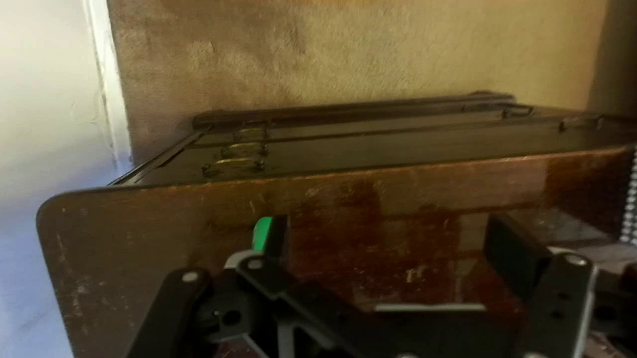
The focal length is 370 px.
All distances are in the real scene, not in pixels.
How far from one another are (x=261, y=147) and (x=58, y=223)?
304 mm

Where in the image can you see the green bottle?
[261, 233]

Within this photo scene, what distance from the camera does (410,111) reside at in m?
1.032

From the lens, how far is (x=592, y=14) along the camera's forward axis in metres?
1.131

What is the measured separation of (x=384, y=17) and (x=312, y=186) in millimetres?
904

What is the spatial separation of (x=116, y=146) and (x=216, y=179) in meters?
0.832

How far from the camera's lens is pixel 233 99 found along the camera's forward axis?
1124 mm

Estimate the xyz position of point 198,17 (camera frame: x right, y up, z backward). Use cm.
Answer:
(-35.4, 47.6, -105.7)

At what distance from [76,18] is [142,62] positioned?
205 millimetres

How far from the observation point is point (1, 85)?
634mm

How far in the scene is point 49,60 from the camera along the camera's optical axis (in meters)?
0.766

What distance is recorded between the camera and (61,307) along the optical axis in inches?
14.45

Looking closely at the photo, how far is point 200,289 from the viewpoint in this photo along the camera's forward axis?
0.102 metres

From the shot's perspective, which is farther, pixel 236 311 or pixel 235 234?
pixel 235 234

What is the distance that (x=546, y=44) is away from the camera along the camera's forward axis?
1144 millimetres

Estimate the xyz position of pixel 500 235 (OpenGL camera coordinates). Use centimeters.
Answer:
(7.2, -2.2, -14.6)

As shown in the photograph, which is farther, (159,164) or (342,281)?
(159,164)

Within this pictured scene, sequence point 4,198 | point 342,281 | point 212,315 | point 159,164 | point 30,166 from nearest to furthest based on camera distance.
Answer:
point 212,315
point 342,281
point 159,164
point 4,198
point 30,166
